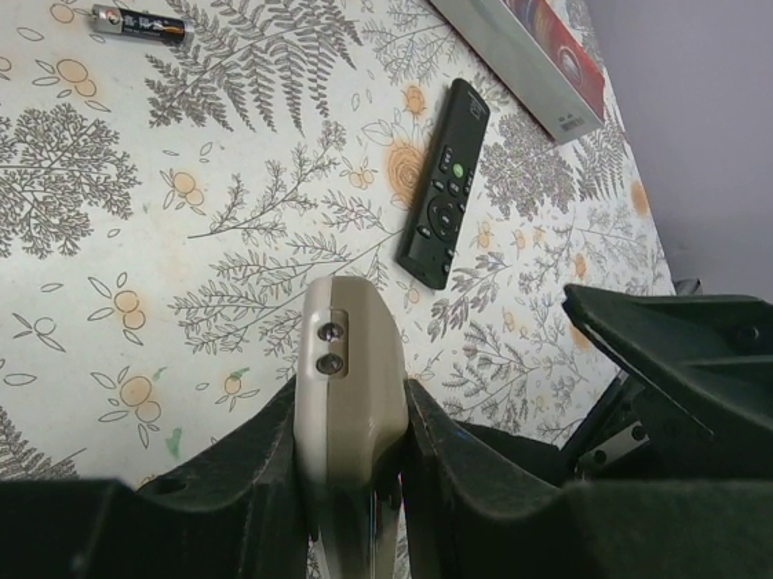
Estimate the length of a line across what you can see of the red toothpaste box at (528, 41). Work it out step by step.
Physical size ≈ 6.8 cm
Edge pixels: (495, 71), (557, 15)
Size in the image = √((557 - 495)² + (71 - 15)²) = 84 px
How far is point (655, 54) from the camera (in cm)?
57.8
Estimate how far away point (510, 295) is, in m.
0.398
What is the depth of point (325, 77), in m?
0.306
